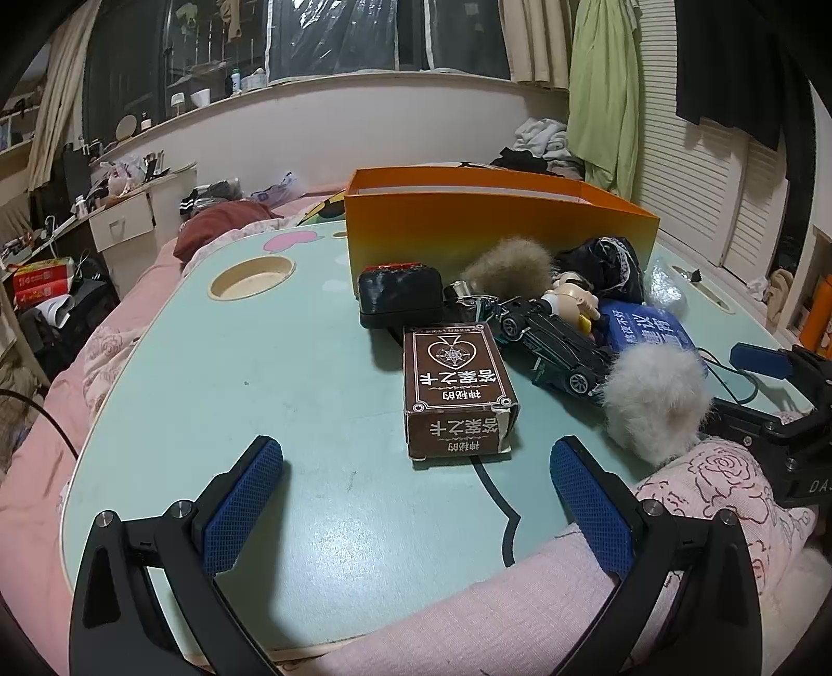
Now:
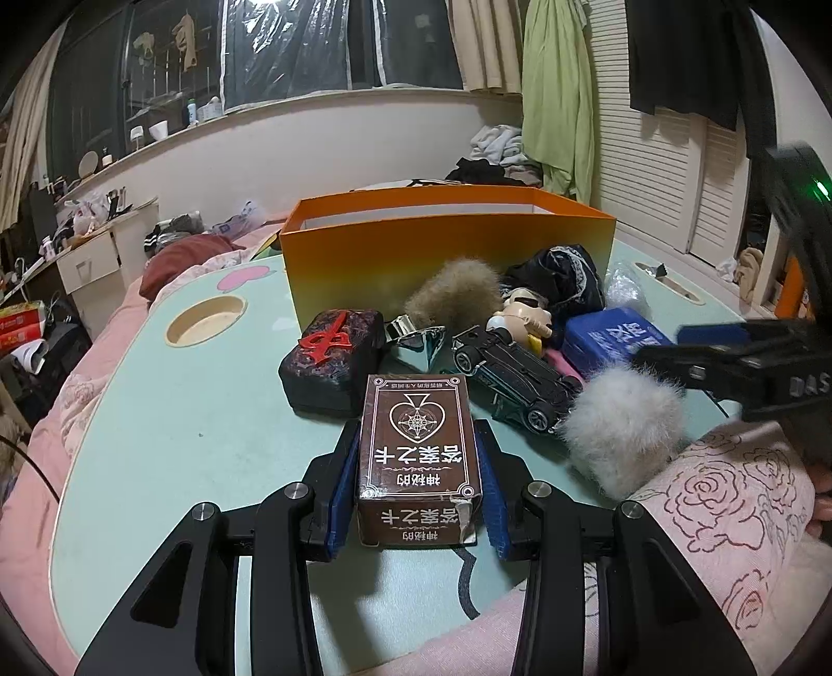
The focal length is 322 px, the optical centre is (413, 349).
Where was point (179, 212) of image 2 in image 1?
[217, 179]
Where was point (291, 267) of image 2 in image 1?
[350, 229]
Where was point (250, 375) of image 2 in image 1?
[299, 330]
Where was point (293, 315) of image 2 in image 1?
[346, 276]
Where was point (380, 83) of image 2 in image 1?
[427, 67]
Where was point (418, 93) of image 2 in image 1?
[464, 80]
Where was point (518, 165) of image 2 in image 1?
[560, 160]
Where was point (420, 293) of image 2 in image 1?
[476, 265]
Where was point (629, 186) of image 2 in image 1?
[669, 193]
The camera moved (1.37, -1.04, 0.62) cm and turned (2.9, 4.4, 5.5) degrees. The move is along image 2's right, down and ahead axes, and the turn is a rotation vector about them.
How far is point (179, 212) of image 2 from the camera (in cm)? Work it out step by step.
Match in image 1: (217, 179)
Lens distortion: too large to triangulate
Depth by eye ≈ 108.9 cm
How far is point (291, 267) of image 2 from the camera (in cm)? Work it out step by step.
Match in image 1: (350, 229)
Lens distortion: too large to triangulate
Depth by eye ≈ 17.0 cm
